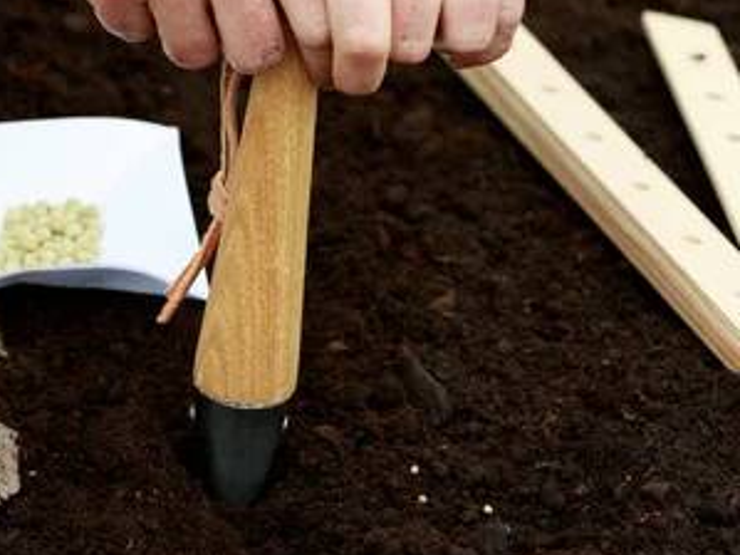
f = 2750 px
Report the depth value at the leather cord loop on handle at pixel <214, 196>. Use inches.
40.8 in
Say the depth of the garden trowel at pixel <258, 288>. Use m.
1.024 m
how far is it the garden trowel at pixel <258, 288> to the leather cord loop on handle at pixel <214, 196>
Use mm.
39 mm
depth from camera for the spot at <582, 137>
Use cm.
125.7 cm
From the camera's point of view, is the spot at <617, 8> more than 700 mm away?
Yes
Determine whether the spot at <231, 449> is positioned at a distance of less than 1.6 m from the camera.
Yes
